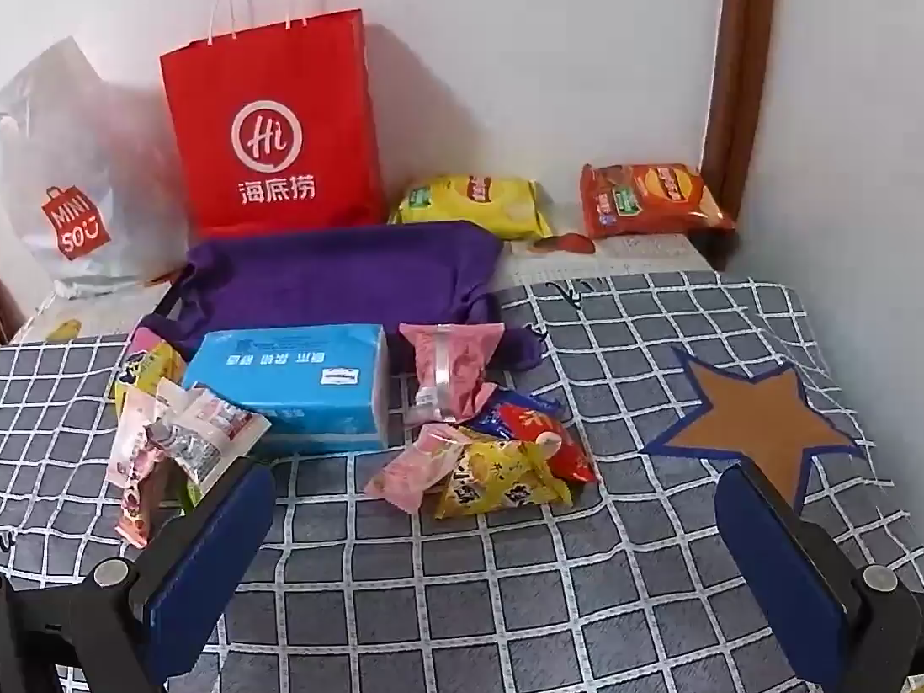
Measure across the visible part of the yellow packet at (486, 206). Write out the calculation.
Real span ≈ 16.7 cm
Opposite edges: (402, 201), (540, 210)
Apparent span = √((540 − 402)² + (210 − 201)²) = 138 px
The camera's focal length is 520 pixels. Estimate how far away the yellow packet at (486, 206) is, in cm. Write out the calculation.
Distance = focal length × real span ÷ apparent span = 520 × 16.7 ÷ 138 = 62.9 cm
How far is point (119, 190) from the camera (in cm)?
47.2
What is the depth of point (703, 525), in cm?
29.8
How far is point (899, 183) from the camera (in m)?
0.372
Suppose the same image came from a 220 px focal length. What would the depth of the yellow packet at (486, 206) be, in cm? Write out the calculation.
Distance = focal length × real span ÷ apparent span = 220 × 16.7 ÷ 138 = 26.6 cm
